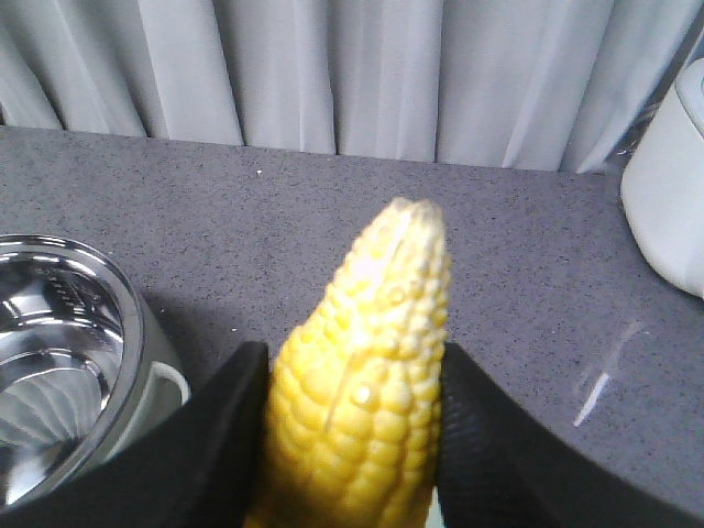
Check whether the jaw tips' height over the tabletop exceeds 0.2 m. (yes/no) Yes.
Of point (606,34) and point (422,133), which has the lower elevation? It's point (422,133).
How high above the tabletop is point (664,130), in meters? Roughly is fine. Its height is 0.13 m.
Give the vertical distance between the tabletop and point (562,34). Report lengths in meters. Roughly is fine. It's 0.18 m up.
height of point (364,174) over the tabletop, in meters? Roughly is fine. Its height is 0.00 m.
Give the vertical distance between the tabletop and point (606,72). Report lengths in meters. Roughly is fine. Its height is 0.12 m.
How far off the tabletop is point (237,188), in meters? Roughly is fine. It's 0.00 m up.
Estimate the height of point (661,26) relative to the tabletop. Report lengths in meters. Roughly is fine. Its height is 0.18 m.
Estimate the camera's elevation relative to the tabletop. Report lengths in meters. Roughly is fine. The camera is at 0.46 m.
